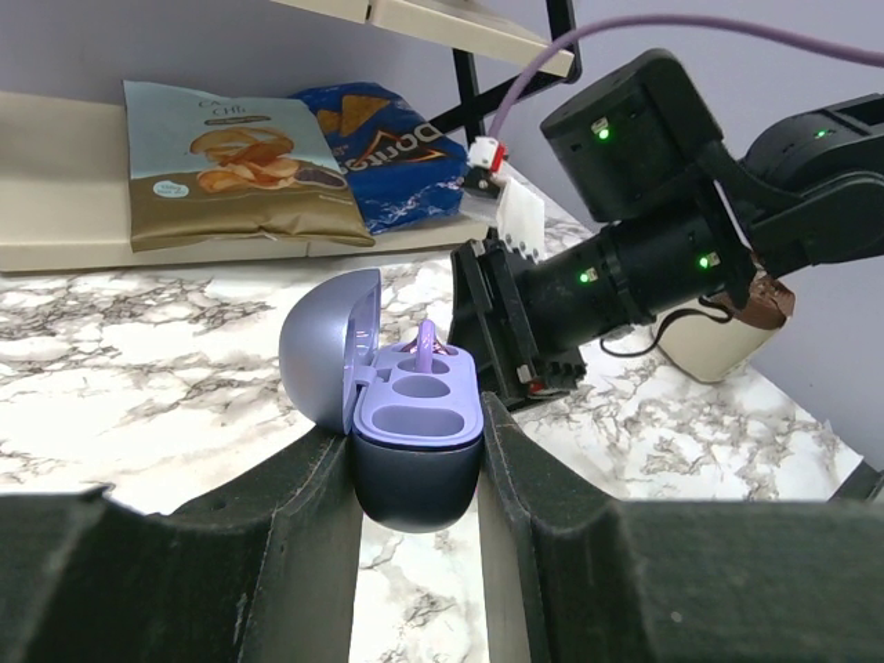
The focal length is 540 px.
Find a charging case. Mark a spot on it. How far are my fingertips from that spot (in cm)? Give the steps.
Where the fingertips would meet: at (422, 406), depth ~ 14.9 cm
Charging case: at (409, 421), depth ~ 11.1 cm
Forward = object depth - fingertip depth = 11.1 - 14.9 = -3.8 cm
Right of the fingertips ~ -0.1 cm
Down from the fingertips ~ -0.2 cm
Distance = sqrt(forward**2 + right**2 + down**2) = sqrt((-3.8)**2 + (-0.1)**2 + (-0.2)**2) = 3.8 cm
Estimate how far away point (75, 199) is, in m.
0.418
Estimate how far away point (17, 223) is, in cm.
37.6
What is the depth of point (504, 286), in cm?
31.4
